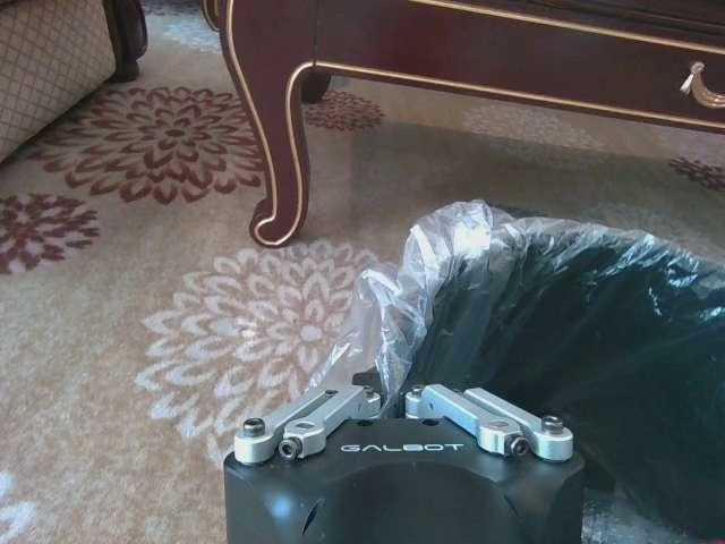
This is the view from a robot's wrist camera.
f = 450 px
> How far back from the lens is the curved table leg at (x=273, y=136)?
Approx. 0.657 metres
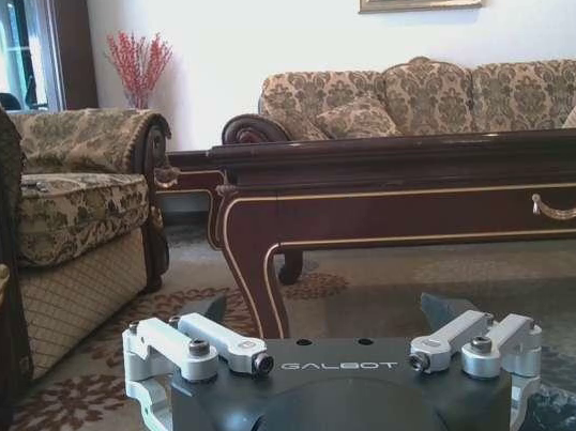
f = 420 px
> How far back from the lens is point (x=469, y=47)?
Approx. 2.733 metres
